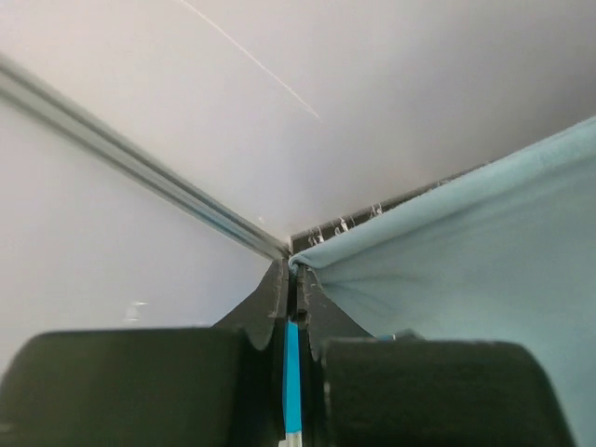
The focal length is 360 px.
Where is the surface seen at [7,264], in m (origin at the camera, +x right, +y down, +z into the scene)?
(-0.259, 0.034, 0.319)

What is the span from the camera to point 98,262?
1.290ft

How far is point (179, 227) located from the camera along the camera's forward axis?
513 millimetres

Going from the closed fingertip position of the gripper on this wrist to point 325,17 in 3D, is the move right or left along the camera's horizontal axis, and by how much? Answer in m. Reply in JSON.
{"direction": "right", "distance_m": 0.027}

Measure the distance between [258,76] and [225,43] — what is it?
0.049 m

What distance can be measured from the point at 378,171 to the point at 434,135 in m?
0.095

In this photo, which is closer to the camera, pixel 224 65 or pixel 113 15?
pixel 113 15

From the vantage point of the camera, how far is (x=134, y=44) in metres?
0.347

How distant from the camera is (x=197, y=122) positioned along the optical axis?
43.5 centimetres

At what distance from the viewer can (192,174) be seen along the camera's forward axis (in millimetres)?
517

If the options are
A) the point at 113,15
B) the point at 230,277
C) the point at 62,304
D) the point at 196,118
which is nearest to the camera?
the point at 113,15

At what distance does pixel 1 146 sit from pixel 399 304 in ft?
1.277

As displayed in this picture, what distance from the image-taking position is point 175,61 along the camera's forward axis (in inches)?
14.42

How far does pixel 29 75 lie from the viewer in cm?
36.5

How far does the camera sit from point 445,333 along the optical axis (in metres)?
0.186

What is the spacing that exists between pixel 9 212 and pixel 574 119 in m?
0.661

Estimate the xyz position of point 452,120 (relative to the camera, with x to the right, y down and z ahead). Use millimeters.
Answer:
(197, -137, 464)

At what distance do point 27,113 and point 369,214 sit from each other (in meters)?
0.483

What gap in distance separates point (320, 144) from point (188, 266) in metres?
0.249

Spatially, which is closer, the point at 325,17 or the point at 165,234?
the point at 325,17

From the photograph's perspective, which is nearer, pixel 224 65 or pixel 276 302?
pixel 276 302

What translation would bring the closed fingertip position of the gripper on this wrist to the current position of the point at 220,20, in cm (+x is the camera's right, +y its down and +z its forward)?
(-7.2, -21.1, 18.5)

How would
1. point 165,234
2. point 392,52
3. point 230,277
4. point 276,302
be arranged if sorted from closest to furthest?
point 276,302 → point 392,52 → point 165,234 → point 230,277

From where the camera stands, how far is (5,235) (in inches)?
12.73

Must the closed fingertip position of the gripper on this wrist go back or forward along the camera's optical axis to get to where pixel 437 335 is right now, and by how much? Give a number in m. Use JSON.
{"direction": "forward", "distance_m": 0.037}

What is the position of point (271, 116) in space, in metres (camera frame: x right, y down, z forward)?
(-0.034, -0.133, 0.439)

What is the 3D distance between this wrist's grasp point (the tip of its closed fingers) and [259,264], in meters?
0.525
